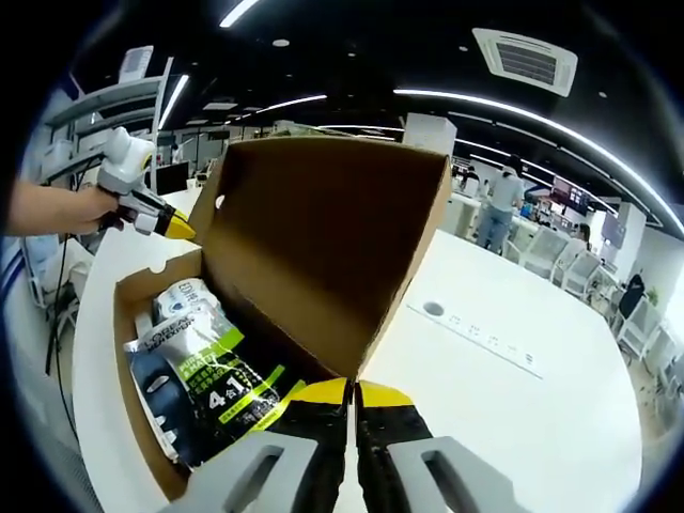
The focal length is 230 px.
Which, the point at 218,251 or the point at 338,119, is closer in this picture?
the point at 218,251

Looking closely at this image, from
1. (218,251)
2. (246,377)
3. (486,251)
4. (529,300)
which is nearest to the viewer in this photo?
(246,377)

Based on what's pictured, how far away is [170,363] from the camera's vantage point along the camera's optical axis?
0.14 meters

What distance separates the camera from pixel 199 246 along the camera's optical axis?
28.1 centimetres

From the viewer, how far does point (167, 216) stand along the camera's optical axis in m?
0.22

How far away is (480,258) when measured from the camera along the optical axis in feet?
2.27

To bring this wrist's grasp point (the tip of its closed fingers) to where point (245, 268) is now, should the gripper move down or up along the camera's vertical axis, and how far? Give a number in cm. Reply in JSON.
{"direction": "up", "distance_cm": 6.2}

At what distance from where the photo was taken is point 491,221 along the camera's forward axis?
2.25m

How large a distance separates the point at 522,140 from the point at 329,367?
20.571 feet

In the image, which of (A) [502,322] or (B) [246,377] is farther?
(A) [502,322]

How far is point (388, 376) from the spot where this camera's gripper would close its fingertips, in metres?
0.15

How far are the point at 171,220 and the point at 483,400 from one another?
0.48 m

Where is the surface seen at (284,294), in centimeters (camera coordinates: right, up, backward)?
(-5.7, -1.7, -18.6)

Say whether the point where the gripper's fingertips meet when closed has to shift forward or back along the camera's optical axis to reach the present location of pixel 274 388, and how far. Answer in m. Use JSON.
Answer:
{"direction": "forward", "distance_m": 0.026}

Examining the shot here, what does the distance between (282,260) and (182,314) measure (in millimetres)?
134

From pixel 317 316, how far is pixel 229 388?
0.09 meters

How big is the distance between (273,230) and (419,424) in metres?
0.19

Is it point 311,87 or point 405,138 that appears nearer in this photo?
point 311,87

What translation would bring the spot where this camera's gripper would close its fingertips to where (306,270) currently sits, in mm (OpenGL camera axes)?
(-47, 58, -48)

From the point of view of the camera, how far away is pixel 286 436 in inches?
2.21

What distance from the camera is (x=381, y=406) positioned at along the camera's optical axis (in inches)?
3.07

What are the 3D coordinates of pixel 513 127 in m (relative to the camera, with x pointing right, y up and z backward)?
(3.538, 3.217, -3.175)

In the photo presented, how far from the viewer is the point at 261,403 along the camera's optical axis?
141 mm

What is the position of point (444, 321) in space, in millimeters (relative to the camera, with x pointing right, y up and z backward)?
(162, -81, -366)

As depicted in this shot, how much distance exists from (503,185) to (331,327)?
8.722 feet

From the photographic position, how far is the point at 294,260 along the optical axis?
0.18 meters

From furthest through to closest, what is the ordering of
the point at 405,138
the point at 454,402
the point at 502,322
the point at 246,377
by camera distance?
the point at 405,138
the point at 502,322
the point at 454,402
the point at 246,377
